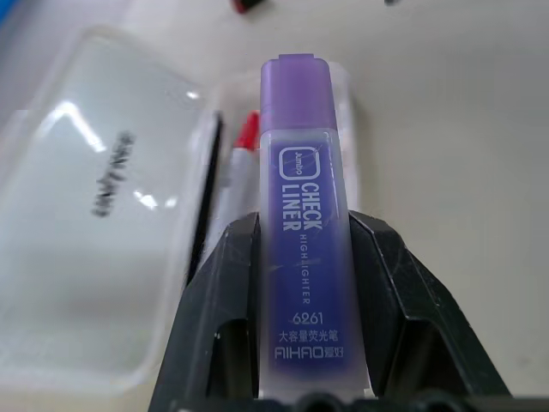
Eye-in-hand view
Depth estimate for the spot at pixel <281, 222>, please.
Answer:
about 8.7 centimetres
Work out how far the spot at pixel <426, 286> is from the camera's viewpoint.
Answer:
about 6.4 centimetres
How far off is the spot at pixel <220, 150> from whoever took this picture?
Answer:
about 21.6 centimetres
